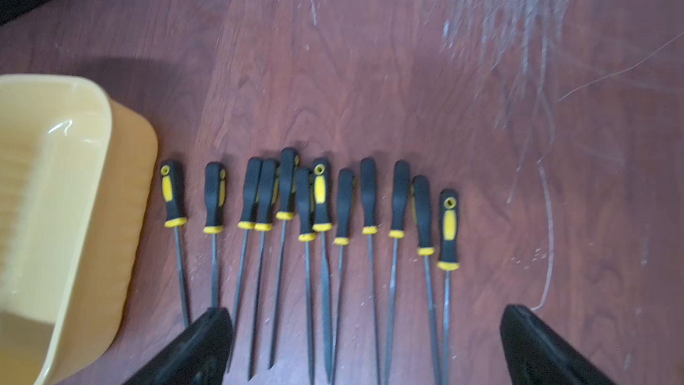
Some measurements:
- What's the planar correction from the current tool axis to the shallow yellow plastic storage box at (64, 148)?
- left by 321 mm and down by 33 mm
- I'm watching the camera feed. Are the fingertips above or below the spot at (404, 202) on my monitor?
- below
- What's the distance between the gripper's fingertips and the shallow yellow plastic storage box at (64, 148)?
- 384 mm
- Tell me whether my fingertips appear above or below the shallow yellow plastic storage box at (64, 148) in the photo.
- below
